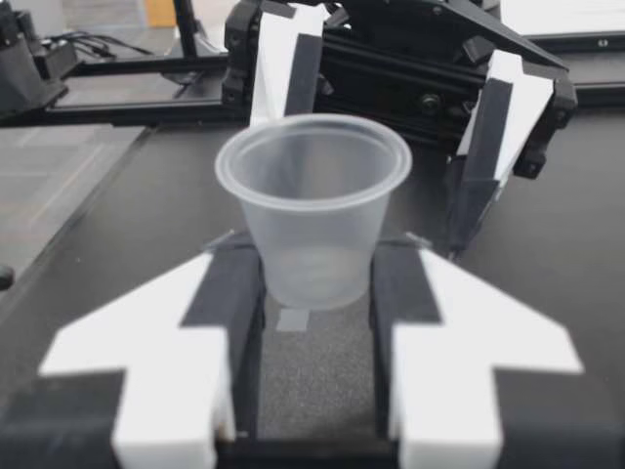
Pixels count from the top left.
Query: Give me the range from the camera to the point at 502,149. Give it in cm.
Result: 20.8 cm.
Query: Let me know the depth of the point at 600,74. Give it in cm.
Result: 68.2 cm.
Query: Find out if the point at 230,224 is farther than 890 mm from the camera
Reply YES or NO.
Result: NO.
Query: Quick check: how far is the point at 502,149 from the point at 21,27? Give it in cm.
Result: 73.7 cm.
